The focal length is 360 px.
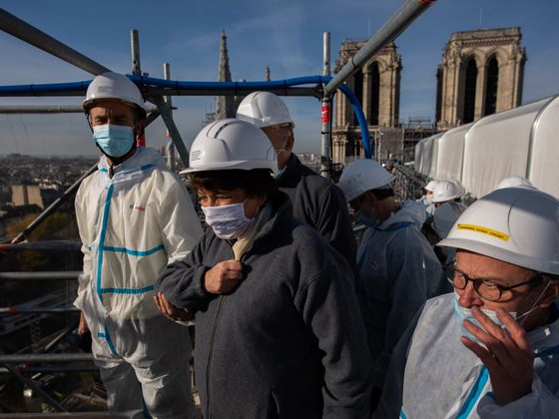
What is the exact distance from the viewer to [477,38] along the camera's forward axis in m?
44.8

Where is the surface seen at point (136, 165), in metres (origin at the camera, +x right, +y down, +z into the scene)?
(-0.89, -0.28, 2.22)

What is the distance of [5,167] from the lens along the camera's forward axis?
541 cm

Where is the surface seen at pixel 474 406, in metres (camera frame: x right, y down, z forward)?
(0.67, 0.68, 1.22)

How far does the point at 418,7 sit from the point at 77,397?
451 inches

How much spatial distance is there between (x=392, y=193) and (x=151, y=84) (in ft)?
9.00

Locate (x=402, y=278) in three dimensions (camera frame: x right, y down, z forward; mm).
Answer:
(751, 423, 2174)

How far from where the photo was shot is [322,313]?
1.31 meters

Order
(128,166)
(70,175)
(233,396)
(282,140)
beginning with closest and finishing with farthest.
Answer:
(233,396) < (128,166) < (282,140) < (70,175)

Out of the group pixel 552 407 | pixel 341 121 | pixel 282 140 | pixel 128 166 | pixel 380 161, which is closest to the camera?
pixel 552 407

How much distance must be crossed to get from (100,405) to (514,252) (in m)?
10.2

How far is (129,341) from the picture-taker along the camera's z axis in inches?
83.5

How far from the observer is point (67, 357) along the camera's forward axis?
2.44 m

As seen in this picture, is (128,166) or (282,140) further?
(282,140)

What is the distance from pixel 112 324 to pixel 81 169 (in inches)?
138

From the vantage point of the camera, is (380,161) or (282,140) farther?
(380,161)

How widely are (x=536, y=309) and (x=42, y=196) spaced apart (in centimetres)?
926

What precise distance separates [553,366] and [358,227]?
297 centimetres

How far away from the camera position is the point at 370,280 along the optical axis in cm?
237

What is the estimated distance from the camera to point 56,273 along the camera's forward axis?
261 cm

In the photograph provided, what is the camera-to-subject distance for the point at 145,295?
2105mm

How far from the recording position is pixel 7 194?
26.6 ft
